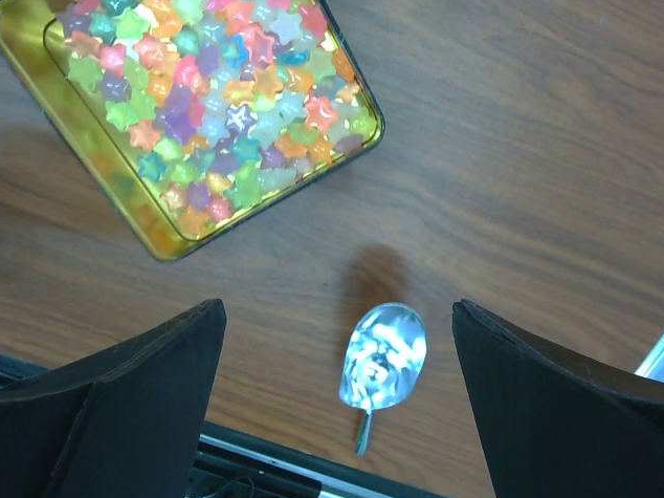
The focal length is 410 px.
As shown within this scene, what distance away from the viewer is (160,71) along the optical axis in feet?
0.90

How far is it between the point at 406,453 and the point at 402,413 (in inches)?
1.86

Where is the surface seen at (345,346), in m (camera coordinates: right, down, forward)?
(0.011, 0.083, 0.349)

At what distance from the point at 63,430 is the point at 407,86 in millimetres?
277

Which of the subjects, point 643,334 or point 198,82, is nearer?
point 198,82

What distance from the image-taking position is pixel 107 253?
325 mm

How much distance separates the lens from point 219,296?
1.101 ft

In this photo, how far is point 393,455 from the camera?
0.39 metres

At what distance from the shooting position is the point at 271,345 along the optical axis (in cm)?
34.9

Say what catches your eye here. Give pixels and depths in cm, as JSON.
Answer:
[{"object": "gold tin", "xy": [206, 103], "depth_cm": 27.7}, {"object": "silver scoop", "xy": [382, 360], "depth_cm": 28.7}]

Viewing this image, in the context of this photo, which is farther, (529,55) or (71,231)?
(71,231)

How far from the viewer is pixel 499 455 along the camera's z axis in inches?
4.08

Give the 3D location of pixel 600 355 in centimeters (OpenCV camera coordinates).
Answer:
(23.4, 9.3, 34.9)

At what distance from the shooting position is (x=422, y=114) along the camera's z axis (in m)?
0.29

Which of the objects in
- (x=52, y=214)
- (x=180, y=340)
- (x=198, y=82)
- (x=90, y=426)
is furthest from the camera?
(x=52, y=214)

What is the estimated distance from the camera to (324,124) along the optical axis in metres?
0.28

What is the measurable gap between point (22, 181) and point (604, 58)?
0.42 metres

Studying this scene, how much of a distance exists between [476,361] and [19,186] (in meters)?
0.34
